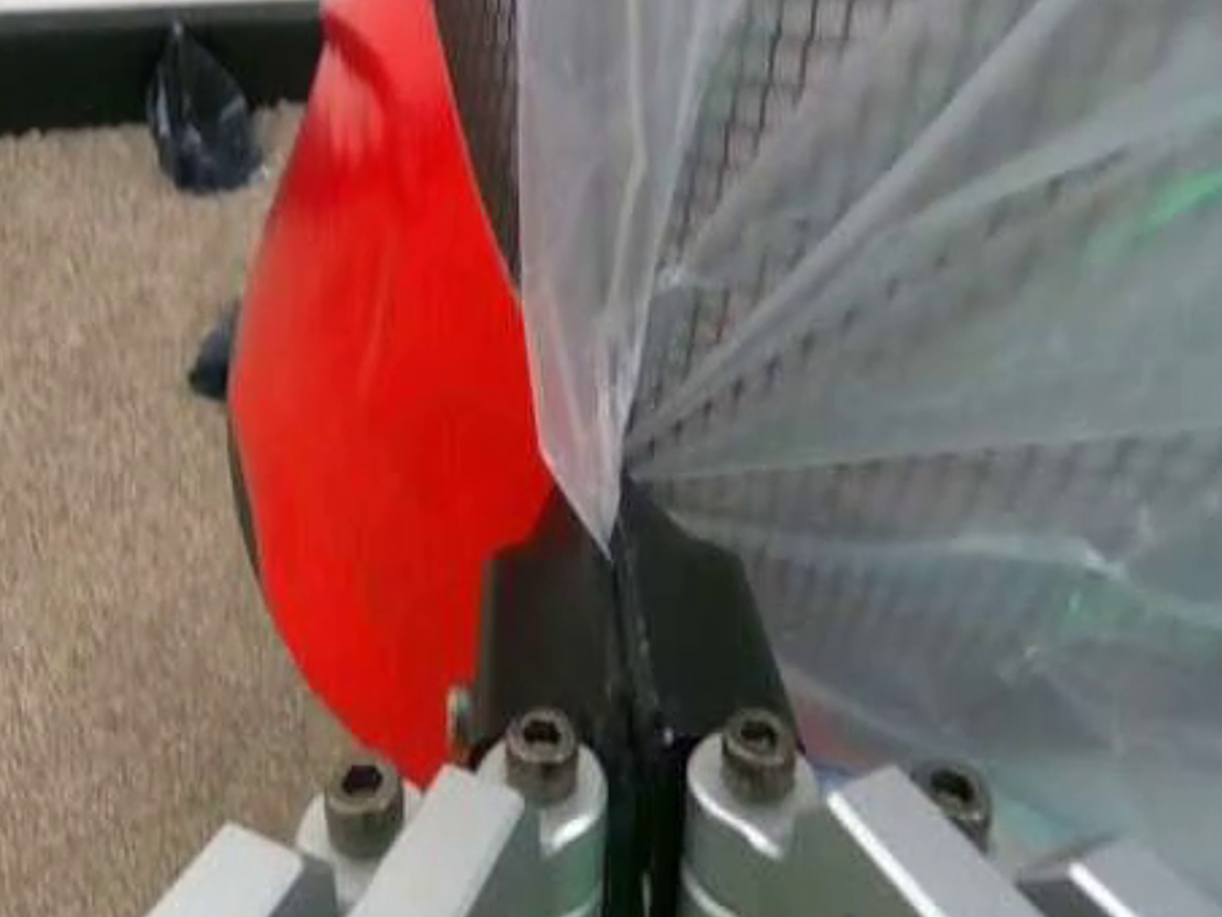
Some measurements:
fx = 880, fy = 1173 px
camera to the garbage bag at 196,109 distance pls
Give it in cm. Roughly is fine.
Looks like 45 centimeters.
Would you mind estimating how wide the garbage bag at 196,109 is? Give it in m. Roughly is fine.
It measures about 0.05 meters.
